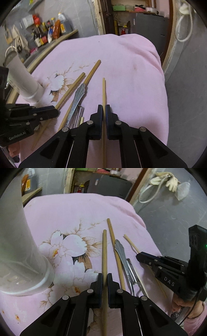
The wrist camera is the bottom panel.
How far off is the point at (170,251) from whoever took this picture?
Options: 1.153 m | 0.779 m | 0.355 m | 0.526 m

0.526 m

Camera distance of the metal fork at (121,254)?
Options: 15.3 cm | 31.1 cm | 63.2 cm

15.3 cm

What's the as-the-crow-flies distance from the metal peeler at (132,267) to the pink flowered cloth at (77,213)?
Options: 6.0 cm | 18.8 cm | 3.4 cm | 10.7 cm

18.8 cm

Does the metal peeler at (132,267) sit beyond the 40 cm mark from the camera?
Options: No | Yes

No

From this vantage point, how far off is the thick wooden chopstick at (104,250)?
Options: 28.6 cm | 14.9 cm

14.9 cm

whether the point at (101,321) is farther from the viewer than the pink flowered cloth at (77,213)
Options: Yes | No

No

